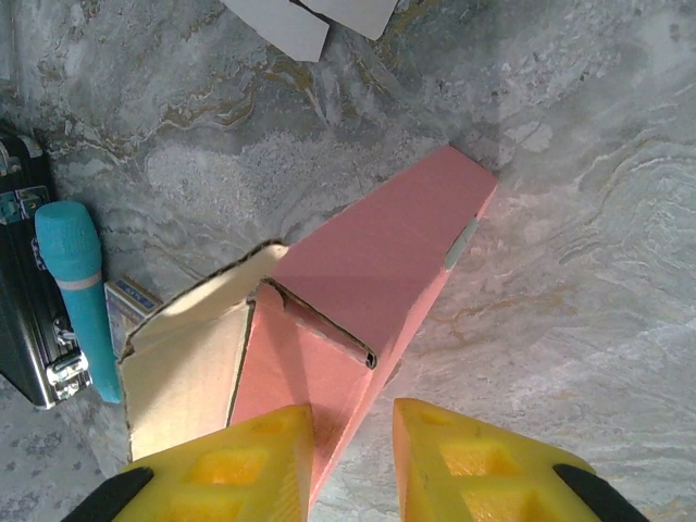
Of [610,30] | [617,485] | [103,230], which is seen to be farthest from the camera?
[103,230]

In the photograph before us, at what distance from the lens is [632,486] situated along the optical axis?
0.640 feet

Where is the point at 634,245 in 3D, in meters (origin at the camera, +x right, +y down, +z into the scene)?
(0.108, -0.006, 0.159)

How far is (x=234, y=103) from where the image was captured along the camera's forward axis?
9.40 inches

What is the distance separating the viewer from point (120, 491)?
0.06 meters

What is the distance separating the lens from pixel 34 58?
331 millimetres

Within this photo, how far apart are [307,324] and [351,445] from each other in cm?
24.4

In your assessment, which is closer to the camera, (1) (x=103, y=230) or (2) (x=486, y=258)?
(2) (x=486, y=258)

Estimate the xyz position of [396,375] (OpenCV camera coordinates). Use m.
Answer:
(0.027, 0.067, 0.249)

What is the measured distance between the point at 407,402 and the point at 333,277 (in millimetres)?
30

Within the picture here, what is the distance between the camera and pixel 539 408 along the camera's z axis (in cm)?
20.6

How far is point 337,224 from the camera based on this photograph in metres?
0.11

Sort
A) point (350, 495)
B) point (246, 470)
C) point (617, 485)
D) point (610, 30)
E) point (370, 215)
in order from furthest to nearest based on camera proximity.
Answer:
point (350, 495)
point (617, 485)
point (610, 30)
point (370, 215)
point (246, 470)

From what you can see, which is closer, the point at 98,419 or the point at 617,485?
the point at 617,485

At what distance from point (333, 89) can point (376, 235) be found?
12.2cm

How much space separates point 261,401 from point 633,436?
0.582 feet

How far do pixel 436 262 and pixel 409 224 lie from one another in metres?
0.02

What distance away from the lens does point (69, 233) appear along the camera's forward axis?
1.130 feet

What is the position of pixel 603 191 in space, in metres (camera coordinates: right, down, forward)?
(0.095, -0.026, 0.158)

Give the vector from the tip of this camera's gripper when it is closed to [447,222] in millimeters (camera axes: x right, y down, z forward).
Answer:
(28, -47, 33)

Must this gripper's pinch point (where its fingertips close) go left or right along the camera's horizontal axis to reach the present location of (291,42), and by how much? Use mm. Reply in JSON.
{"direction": "left", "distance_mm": 28}

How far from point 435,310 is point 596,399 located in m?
0.08

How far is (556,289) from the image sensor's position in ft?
0.59

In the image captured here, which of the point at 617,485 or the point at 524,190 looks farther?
the point at 617,485

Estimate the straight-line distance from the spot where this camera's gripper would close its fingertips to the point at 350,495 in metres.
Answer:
0.27

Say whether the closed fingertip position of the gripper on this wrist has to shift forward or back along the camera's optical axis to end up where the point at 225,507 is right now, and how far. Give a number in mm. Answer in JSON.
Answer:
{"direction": "back", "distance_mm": 34}

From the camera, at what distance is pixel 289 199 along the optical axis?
24.3 centimetres
